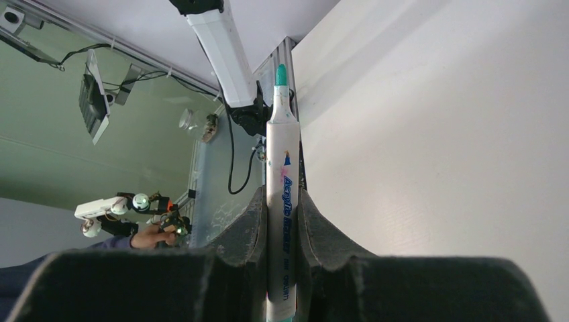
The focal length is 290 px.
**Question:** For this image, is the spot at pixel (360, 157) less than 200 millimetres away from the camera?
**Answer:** No.

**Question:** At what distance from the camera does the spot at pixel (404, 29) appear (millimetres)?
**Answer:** 486 millimetres.

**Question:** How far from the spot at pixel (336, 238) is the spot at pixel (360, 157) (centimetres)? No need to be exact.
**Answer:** 40 centimetres.

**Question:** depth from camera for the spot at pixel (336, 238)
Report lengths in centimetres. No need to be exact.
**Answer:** 8 centimetres.

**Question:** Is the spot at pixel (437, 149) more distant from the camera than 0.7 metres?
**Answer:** No.

